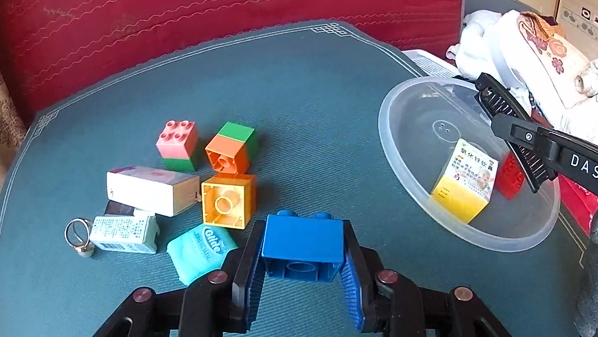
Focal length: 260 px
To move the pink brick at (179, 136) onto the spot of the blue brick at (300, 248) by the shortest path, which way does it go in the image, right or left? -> right
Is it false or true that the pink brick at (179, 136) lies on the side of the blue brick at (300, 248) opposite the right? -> true
